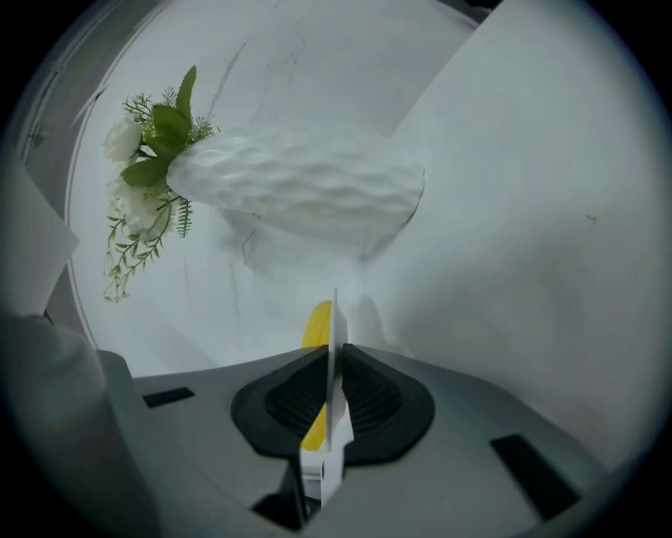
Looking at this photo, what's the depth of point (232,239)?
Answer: About 23.1 centimeters.
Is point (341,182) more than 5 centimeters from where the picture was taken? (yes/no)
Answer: yes
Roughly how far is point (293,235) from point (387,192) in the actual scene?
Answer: Looks like 17.1 centimeters.
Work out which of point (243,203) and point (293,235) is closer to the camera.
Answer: Point (243,203) is closest.
